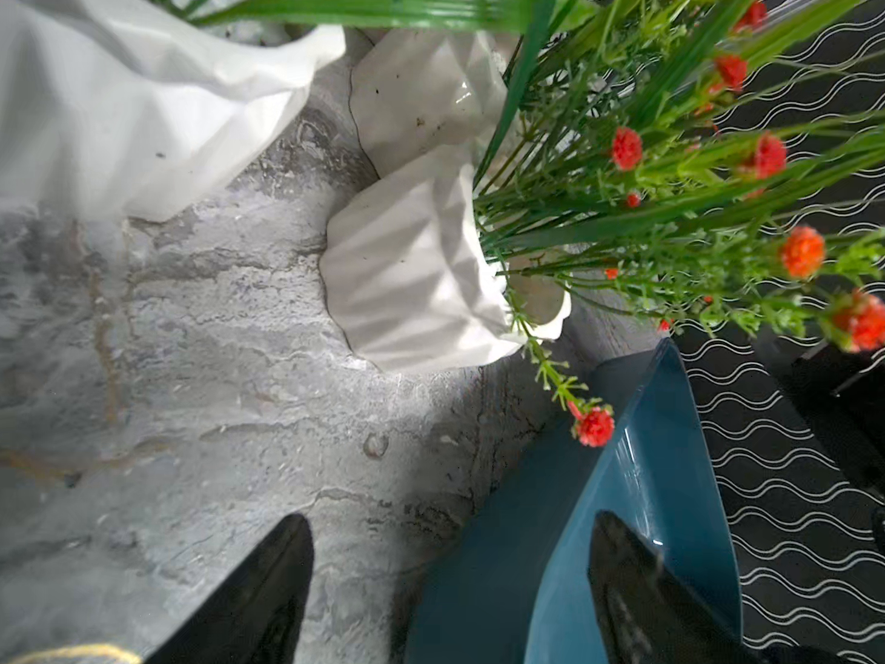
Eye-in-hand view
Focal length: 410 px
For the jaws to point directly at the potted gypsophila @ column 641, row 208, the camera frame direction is up.
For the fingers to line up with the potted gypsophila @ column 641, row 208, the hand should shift two inches to the right.
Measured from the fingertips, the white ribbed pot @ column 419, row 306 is three inches away.
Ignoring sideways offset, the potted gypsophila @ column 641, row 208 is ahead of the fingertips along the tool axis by two inches.
